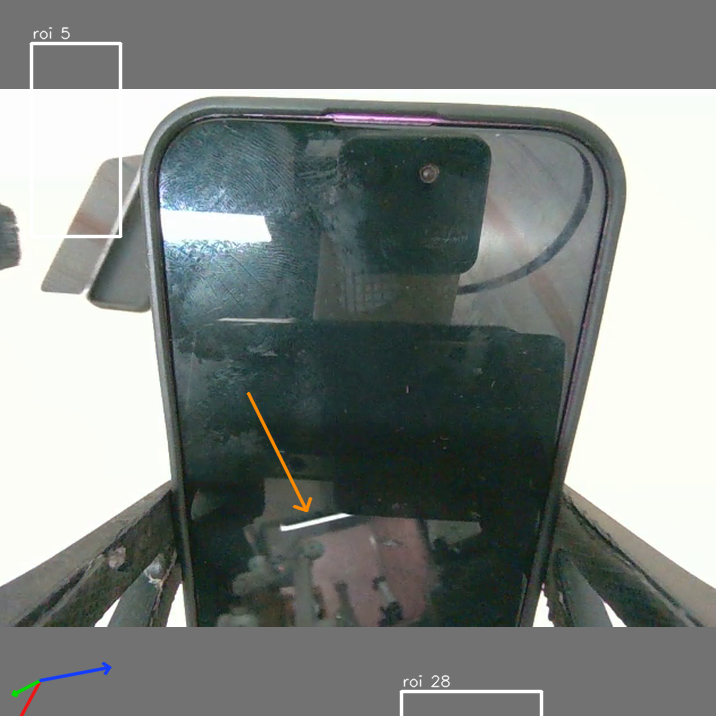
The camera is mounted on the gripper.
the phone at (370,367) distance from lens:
7.6 cm
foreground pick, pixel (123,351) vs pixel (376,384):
pixel (376,384)
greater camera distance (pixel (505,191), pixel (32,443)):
pixel (32,443)
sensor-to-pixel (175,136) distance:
6.7 cm
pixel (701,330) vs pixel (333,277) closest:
pixel (333,277)
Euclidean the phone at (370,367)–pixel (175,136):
4.7 cm
